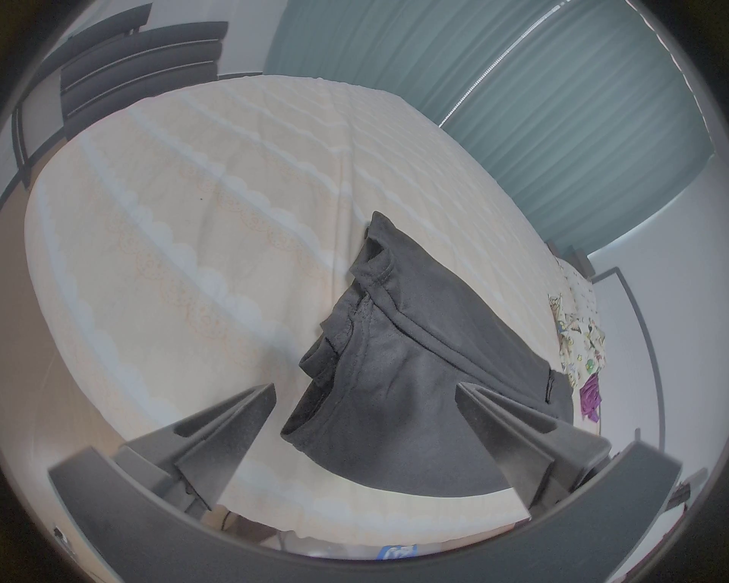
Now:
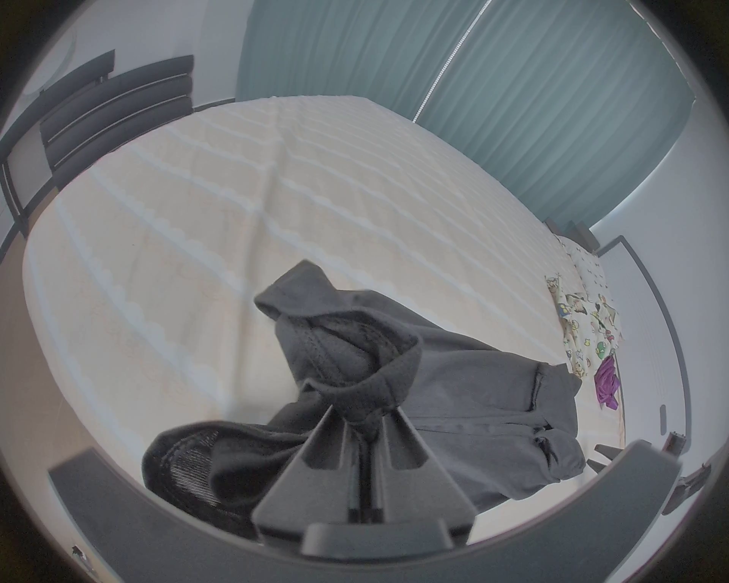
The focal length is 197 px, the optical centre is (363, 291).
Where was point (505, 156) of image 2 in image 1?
[520, 175]
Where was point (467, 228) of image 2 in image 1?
[495, 242]
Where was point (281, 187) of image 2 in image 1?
[357, 174]
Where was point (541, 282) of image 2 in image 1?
[545, 299]
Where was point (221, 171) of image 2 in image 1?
[293, 143]
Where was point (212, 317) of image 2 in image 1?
[316, 296]
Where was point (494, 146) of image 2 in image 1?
[510, 164]
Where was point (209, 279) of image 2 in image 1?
[307, 255]
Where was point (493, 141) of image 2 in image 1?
[510, 159]
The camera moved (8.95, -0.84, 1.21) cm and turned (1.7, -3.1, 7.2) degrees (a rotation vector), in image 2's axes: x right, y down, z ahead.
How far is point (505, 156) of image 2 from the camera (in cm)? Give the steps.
Match in image 1: (520, 175)
Lens distortion: too large to triangulate
Estimated depth ≈ 103.3 cm
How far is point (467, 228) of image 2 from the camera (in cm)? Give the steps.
Match in image 1: (495, 242)
Lens distortion: too large to triangulate
Estimated depth ≈ 35.5 cm
